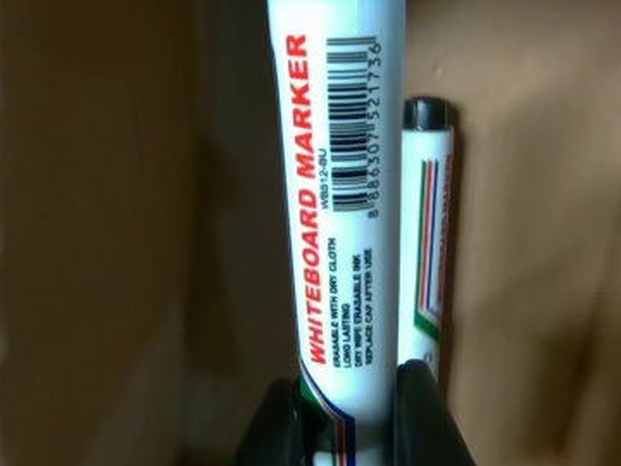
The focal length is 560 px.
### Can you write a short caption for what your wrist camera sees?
A gripper holds a white whiteboard marker above another marker lying on a brown surface.

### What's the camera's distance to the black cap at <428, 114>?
0.160 m.

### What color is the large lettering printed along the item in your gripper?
The large lettering is red.

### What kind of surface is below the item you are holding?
A plain brown surface, like cardboard

